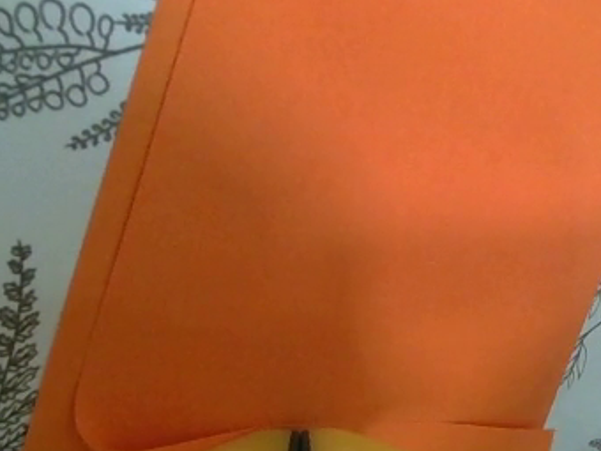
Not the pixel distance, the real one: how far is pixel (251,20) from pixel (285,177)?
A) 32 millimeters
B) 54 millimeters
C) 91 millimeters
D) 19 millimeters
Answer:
D) 19 millimeters
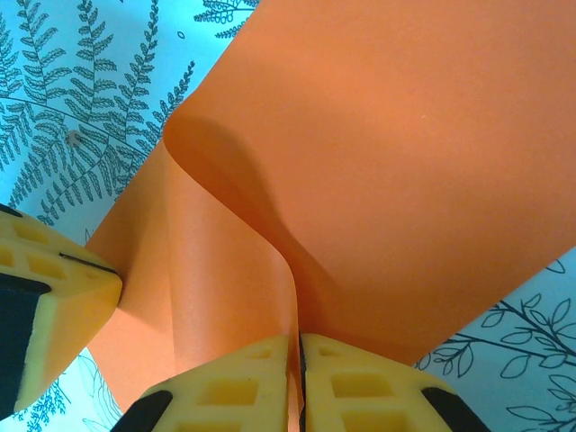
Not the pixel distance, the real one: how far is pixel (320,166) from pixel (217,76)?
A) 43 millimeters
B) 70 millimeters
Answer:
A) 43 millimeters
